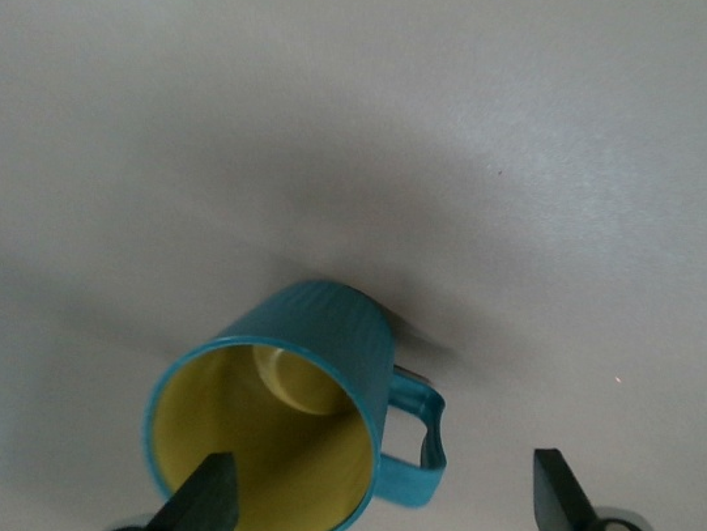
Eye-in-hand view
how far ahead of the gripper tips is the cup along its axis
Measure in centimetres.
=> 9.5 centimeters
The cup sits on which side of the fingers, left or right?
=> Left
